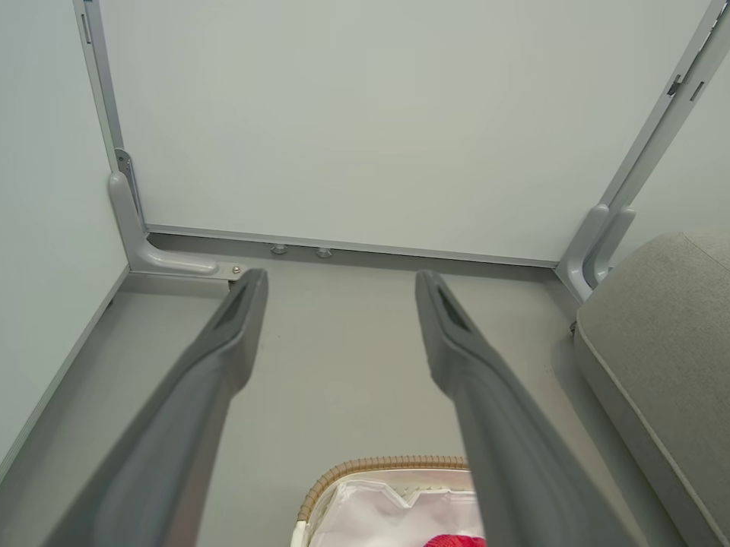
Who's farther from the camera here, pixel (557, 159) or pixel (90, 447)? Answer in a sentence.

Of the two, pixel (557, 159) and pixel (90, 447), the farther is pixel (557, 159).

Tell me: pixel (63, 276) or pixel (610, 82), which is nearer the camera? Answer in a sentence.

Measured from the camera, the closer of pixel (63, 276) and pixel (610, 82) is pixel (63, 276).

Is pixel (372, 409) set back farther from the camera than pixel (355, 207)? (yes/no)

No

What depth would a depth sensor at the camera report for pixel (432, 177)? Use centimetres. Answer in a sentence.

The distance from the camera to pixel (432, 177) is 73.4cm.

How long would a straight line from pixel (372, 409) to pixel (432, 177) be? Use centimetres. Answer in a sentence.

distance from pixel (372, 409) to pixel (432, 177) is roughly 44.3cm

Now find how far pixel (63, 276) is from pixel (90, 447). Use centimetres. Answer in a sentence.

The estimated distance from pixel (63, 276) to pixel (90, 447) is 23.7cm.

